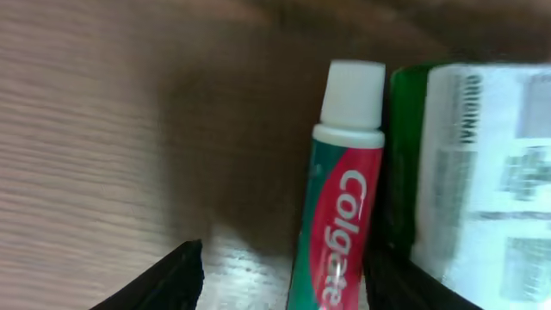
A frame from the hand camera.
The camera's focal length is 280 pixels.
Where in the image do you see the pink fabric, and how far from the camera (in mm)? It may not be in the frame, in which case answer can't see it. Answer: can't see it
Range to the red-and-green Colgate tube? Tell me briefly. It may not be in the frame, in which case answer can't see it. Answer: About 83 mm.
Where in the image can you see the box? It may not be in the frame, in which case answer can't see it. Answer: x=483, y=172
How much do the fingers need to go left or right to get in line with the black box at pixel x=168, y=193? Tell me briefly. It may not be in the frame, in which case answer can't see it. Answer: can't see it
